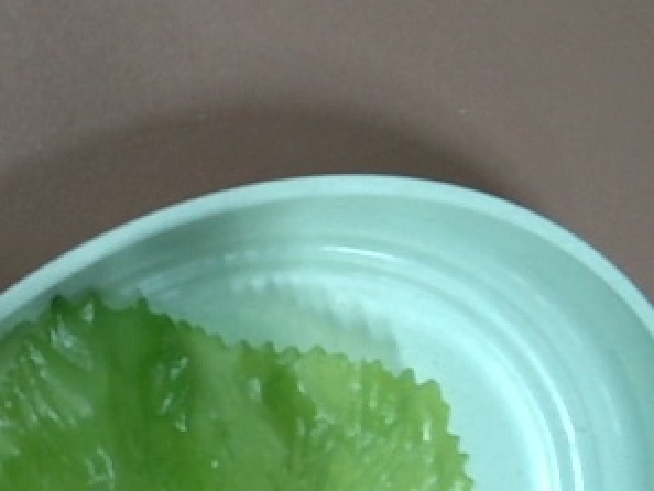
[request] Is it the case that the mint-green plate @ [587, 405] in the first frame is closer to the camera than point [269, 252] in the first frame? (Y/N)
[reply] N
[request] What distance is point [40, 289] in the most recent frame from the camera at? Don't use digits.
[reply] five inches
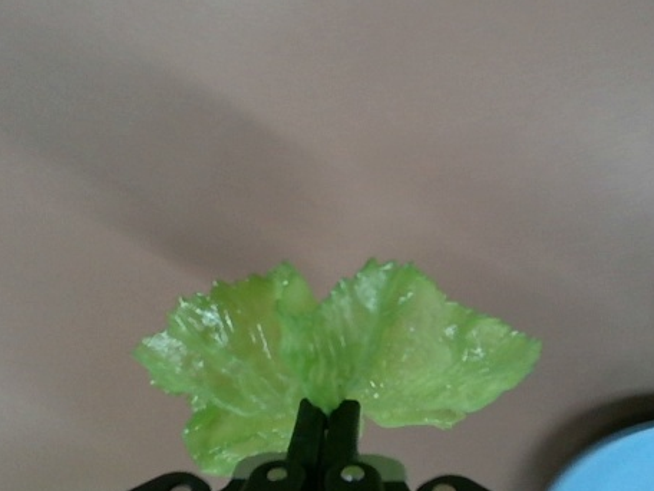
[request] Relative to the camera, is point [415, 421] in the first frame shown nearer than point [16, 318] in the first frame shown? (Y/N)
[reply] N
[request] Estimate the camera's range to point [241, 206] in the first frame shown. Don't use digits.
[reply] six inches
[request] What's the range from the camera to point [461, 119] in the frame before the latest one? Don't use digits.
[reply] seven inches
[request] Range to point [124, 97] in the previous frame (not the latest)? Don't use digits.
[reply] six inches
